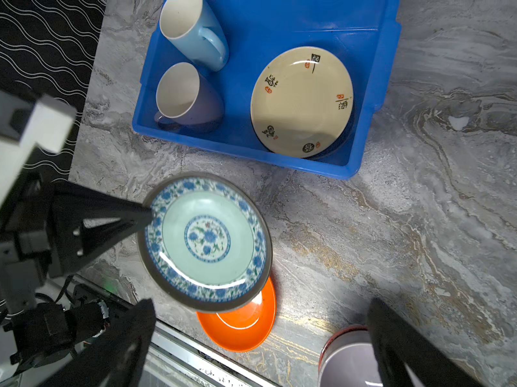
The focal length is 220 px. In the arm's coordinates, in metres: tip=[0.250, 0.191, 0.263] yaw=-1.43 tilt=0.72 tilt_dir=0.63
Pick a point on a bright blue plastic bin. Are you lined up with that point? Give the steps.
Bright blue plastic bin: at (353, 28)
Going straight down, the gripper lands at: (321, 247)
Gap right in the image ≈ 0.065 m
Gap up in the image ≈ 0.317 m
Image right, in the arm's axes = (cos(yaw), sin(yaw)) = (cos(-1.43), sin(-1.43)) = (0.140, -0.990)
Image up, in the arm's axes = (-sin(yaw), cos(yaw)) = (0.990, 0.140)
Move = gap right * image right + gap up * image up = 0.065 * (0.140, -0.990) + 0.317 * (0.990, 0.140) = (0.323, -0.020) m
Target = tip + move = (0.250, 0.191) + (0.323, -0.020) = (0.573, 0.171) m
Length of the move = sqrt(0.323^2 + (-0.020)^2) = 0.324 m
Lined up (within 0.02 m)? 0.324 >= 0.02, so no
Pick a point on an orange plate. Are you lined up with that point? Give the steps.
Orange plate: at (237, 340)
Going straight down, the gripper lands at: (321, 247)
Gap right in the image ≈ -0.136 m
Gap up in the image ≈ -0.140 m
Image right, in the arm's axes = (cos(yaw), sin(yaw)) = (cos(-1.43), sin(-1.43)) = (0.140, -0.990)
Image up, in the arm's axes = (-sin(yaw), cos(yaw)) = (0.990, 0.140)
Move = gap right * image right + gap up * image up = -0.136 * (0.140, -0.990) + (-0.140) * (0.990, 0.140) = (-0.158, 0.115) m
Target = tip + move = (0.250, 0.191) + (-0.158, 0.115) = (0.092, 0.306) m
Length of the move = sqrt((-0.158)^2 + 0.115^2) = 0.195 m
Lined up (within 0.02 m)? 0.195 >= 0.02, so no
